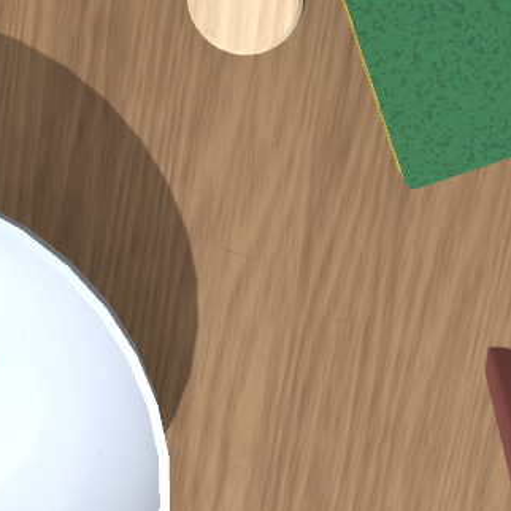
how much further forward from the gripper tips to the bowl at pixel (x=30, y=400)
About 4.2 in.
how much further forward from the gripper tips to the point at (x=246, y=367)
About 4.5 in.
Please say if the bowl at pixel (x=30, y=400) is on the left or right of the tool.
Left.
